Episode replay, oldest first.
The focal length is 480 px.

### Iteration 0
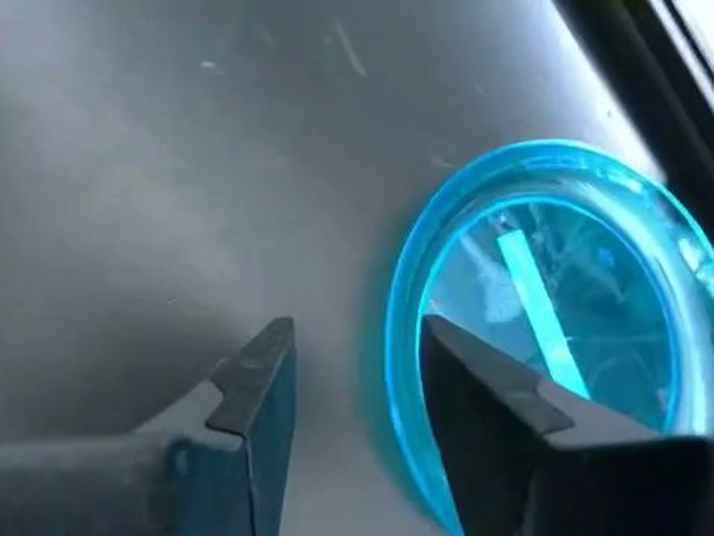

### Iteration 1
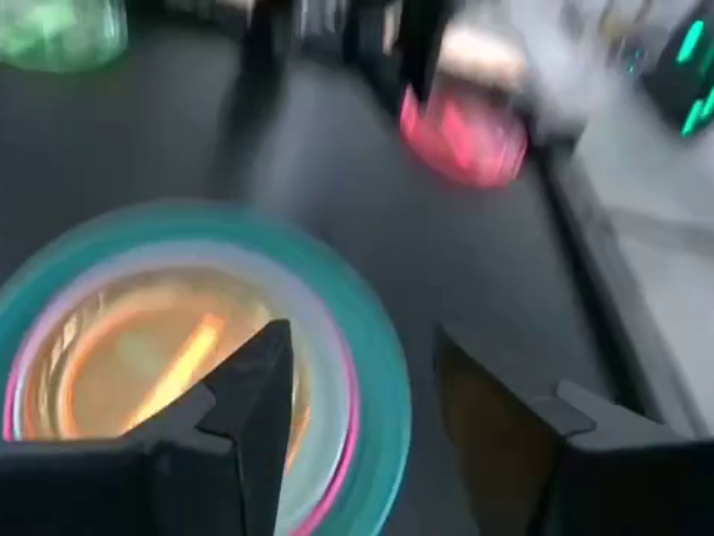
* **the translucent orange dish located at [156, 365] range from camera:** 10.9 inches
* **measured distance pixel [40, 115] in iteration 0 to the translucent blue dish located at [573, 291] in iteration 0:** 8.2 inches
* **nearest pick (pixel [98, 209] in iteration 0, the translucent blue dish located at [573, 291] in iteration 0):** pixel [98, 209] in iteration 0
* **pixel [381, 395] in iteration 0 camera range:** 6.7 inches
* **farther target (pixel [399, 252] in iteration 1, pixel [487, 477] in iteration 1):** pixel [399, 252] in iteration 1
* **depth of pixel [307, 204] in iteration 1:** 17.0 inches
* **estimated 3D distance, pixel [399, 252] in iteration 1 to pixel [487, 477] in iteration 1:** 14.5 inches
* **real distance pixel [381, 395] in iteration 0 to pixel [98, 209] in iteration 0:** 4.4 inches
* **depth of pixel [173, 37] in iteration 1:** 19.7 inches
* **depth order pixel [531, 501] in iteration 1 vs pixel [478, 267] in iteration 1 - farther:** pixel [478, 267] in iteration 1
